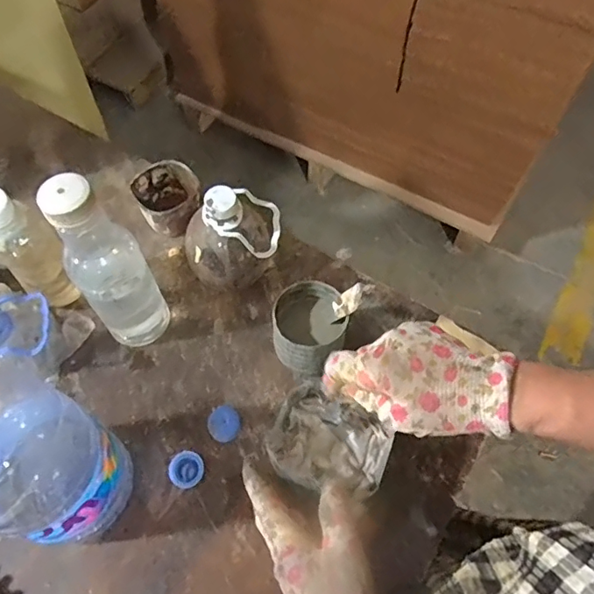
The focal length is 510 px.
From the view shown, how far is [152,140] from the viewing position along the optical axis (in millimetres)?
2051

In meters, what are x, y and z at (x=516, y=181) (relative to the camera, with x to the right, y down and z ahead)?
(0.549, -0.288, 1.272)

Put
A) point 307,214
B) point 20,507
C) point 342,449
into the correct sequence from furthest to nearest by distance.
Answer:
point 307,214, point 342,449, point 20,507

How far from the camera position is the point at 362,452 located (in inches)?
17.58

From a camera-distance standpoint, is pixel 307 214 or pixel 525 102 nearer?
pixel 525 102

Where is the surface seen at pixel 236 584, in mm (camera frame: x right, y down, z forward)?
(-51, 243, 430)

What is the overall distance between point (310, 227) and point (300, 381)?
1.348 metres

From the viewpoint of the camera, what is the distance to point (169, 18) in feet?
4.721

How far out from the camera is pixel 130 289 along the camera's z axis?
464 millimetres

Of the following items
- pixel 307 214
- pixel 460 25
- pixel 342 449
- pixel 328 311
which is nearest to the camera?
pixel 342 449

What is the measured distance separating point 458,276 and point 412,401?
126.0 cm

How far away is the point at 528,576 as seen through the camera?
260mm

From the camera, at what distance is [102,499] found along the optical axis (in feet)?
1.322

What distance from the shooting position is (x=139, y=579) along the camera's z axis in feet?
1.420

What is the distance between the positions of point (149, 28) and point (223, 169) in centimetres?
58.4

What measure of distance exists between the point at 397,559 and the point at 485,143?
1.094m

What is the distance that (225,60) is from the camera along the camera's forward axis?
1.476 m

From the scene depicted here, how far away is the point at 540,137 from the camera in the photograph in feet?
3.830

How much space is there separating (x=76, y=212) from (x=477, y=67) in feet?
3.357

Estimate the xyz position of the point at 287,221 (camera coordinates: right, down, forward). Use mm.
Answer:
(-34, -283, 1899)

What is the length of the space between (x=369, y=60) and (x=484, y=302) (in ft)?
2.433

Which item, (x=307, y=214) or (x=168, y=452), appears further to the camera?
(x=307, y=214)

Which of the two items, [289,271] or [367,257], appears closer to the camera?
[289,271]
